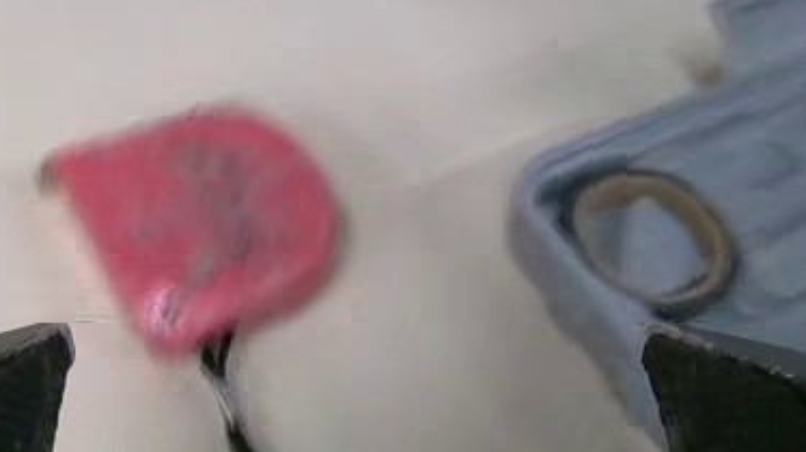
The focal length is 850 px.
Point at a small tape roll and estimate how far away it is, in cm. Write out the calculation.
Pixel: (615, 190)
Endpoints: (593, 179), (714, 300)
Size in pixels = √((714 - 593)² + (300 - 179)²) = 171 px
Physical size ≈ 4.2 cm
Distance = focal length × physical size / size in pixels = 850 × 4.2 / 171 = 20.9 cm
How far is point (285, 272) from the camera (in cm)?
19.0
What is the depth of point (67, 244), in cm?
20.3
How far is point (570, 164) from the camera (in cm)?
21.5
